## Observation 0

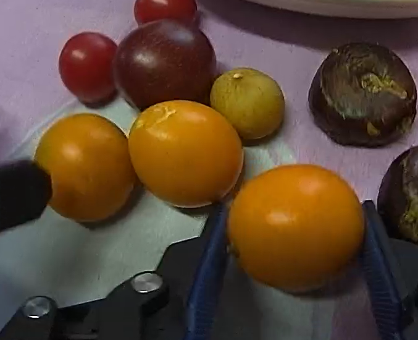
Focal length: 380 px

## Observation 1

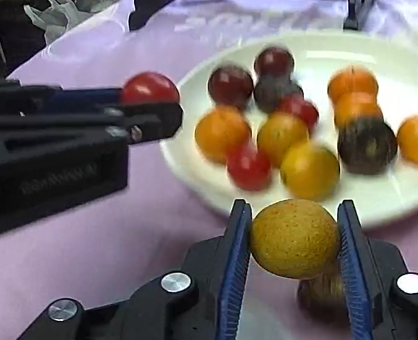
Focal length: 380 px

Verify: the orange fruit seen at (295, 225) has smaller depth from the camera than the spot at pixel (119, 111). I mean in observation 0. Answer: yes
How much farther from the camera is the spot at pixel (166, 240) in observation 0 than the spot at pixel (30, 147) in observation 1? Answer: 4.4 centimeters
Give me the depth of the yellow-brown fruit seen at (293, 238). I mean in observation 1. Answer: around 10.2 centimeters
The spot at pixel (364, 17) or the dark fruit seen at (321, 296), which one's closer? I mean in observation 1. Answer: the dark fruit seen at (321, 296)
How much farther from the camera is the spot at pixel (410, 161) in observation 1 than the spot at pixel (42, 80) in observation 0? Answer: 6.4 centimeters
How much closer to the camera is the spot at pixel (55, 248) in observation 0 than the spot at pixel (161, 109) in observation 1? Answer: 3.2 centimeters
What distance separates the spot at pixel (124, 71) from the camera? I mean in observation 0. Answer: around 13.6 centimeters
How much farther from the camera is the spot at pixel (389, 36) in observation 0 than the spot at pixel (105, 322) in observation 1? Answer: 8.0 centimeters
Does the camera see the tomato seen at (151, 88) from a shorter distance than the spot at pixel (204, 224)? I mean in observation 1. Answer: yes
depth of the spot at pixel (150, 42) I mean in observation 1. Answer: around 49.7 centimeters
